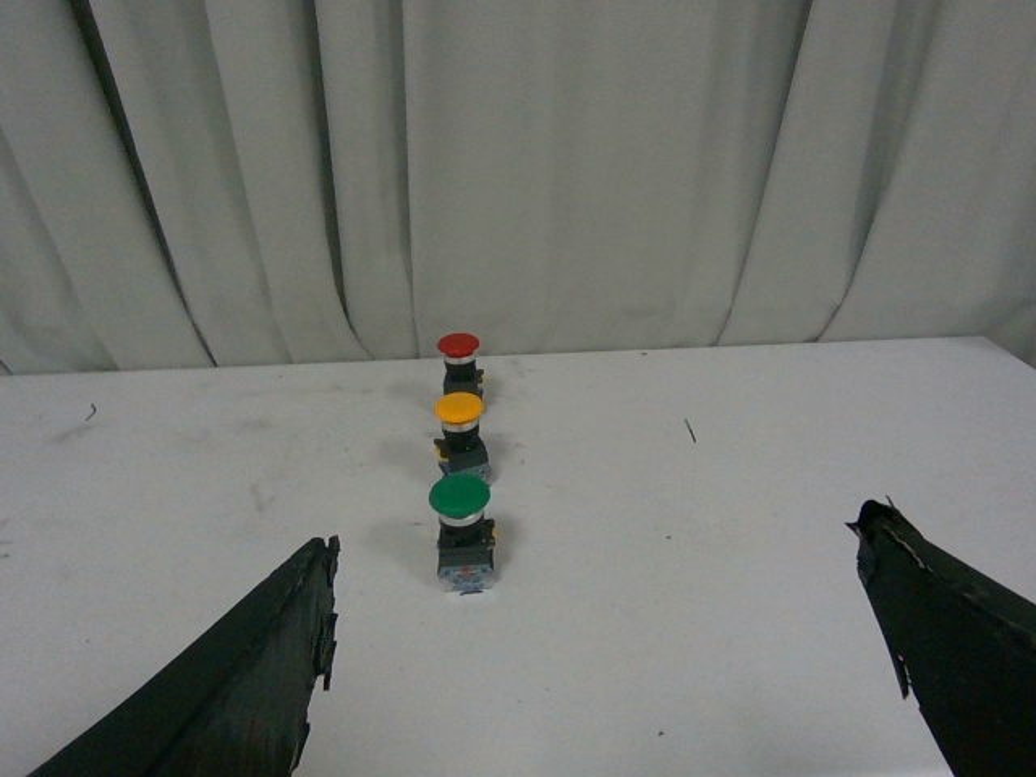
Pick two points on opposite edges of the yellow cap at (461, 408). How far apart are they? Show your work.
Physical size: about 3.6 cm
Edges: (436, 408), (483, 408)
Size in pixels = 483 - 436 = 47 px
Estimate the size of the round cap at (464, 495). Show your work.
Physical size: about 3.7 cm
Edges: (429, 495), (489, 495)
Size in pixels = 489 - 429 = 60 px
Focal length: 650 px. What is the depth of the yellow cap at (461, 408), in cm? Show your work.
Depth = focal length * physical size / size in pixels = 650 * 3.6 / 47 = 49.8 cm
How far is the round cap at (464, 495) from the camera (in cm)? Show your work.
Depth = focal length * physical size / size in pixels = 650 * 3.7 / 60 = 40.1 cm
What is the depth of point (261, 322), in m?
0.678
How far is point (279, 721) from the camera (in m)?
0.082
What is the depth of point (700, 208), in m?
0.619
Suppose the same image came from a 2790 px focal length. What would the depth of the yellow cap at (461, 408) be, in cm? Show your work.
Depth = focal length * physical size / size in pixels = 2790 * 3.6 / 47 = 213.7 cm
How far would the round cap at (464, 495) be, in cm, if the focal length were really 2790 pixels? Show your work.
Depth = focal length * physical size / size in pixels = 2790 * 3.7 / 60 = 172.1 cm
